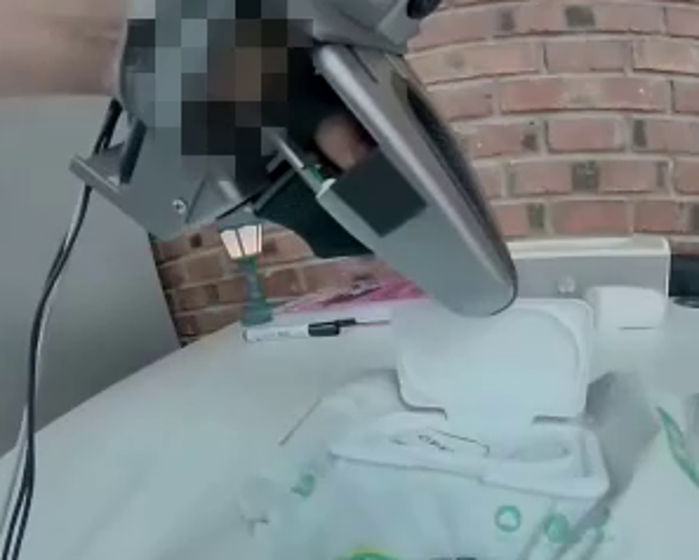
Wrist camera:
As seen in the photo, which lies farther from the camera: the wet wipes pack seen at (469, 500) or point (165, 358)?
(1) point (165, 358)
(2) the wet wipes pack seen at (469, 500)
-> 1
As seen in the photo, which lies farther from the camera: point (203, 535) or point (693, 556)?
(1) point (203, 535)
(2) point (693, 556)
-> 1
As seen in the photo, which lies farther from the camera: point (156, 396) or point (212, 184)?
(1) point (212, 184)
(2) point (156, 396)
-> 2
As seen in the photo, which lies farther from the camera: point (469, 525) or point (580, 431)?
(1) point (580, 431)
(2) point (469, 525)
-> 1
